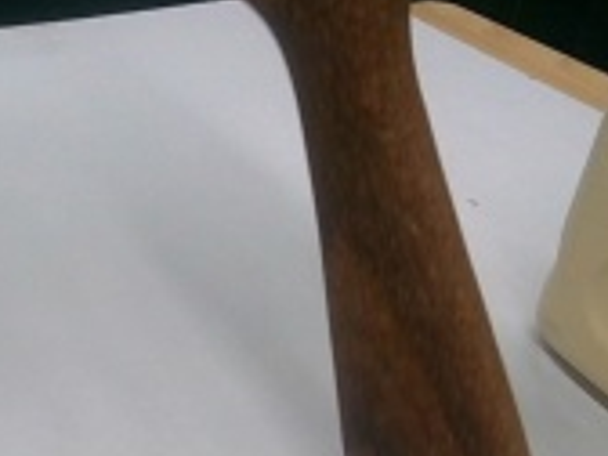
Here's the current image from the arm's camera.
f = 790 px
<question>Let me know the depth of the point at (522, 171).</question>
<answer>414 mm</answer>
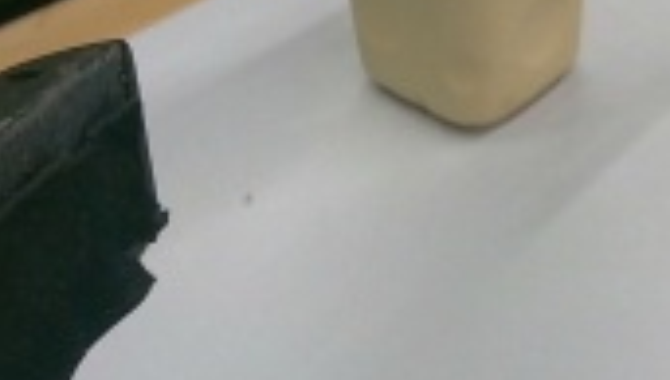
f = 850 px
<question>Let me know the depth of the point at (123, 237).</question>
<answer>87 mm</answer>
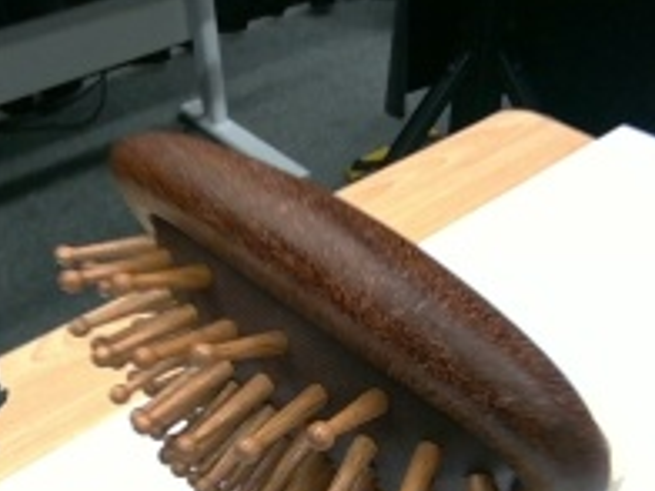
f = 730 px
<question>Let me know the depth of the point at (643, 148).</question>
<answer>523 mm</answer>
